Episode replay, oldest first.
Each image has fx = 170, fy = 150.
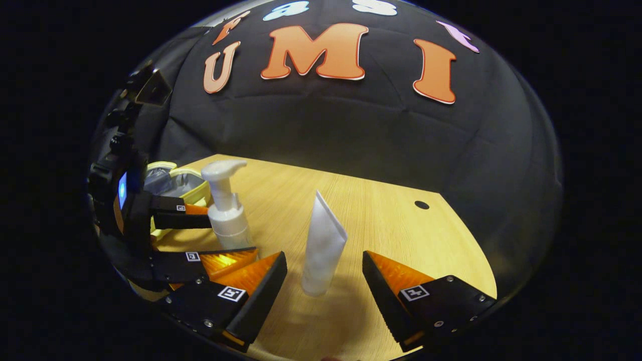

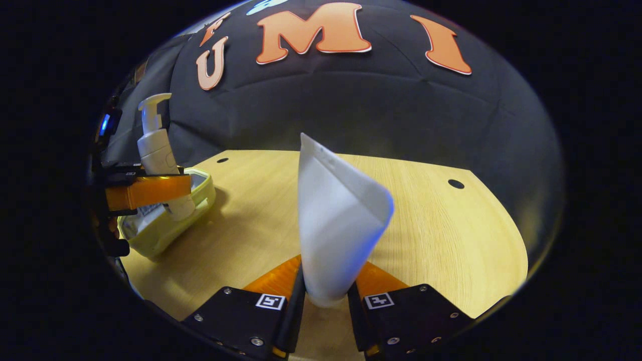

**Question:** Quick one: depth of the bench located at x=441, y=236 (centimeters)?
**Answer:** 21.4

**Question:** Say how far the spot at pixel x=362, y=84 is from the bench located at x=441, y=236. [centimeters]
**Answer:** 44.5

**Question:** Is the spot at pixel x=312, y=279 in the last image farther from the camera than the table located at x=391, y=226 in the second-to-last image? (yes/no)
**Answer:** No

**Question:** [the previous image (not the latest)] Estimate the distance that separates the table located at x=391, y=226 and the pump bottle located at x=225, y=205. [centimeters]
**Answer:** 34.5

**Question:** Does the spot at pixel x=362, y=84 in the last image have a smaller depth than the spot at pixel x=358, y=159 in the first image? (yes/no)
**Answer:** Yes

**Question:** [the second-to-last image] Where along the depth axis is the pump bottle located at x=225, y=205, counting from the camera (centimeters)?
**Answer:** 15.4

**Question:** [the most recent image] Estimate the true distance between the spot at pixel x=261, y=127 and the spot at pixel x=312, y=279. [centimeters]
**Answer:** 59.2

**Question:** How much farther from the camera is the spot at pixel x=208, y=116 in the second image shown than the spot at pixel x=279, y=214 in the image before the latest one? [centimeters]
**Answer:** 18.4

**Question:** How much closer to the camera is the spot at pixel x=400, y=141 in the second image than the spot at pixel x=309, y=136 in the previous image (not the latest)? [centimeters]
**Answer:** 9.4

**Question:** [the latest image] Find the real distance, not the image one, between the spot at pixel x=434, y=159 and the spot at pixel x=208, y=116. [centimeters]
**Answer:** 93.5

